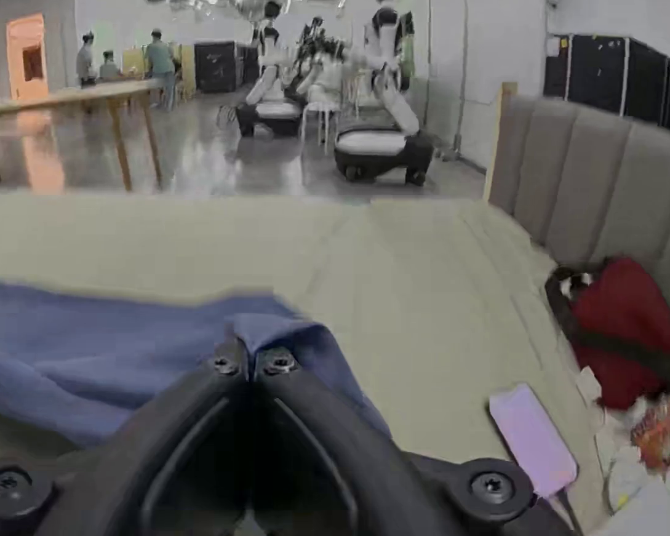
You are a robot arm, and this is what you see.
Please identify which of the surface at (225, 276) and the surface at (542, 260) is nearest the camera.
Should be the surface at (225, 276).
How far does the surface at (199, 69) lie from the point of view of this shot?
Around 6.386 m.
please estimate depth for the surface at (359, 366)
Close to 0.485 m.
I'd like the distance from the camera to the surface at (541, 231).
Its depth is about 0.774 m.
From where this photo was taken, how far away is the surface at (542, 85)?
I'd estimate 1.932 m.
